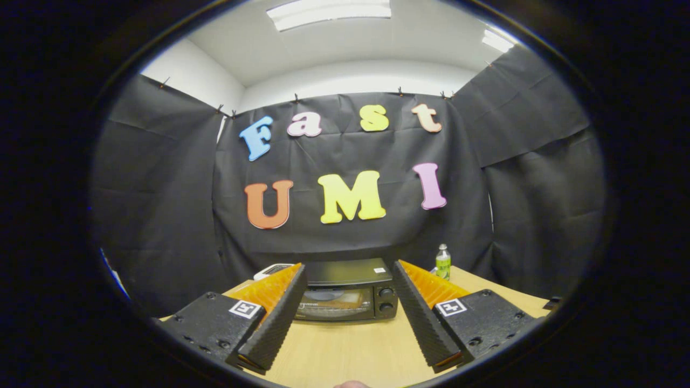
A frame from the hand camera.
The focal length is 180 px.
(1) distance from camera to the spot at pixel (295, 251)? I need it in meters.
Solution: 0.861m
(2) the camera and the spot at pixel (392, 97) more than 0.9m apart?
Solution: yes
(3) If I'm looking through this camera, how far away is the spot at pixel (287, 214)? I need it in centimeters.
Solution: 93.3cm
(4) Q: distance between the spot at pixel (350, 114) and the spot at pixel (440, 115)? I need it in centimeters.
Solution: 69.6cm
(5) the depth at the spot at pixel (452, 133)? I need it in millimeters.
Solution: 1014mm
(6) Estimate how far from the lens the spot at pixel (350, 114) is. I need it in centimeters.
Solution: 112.8cm
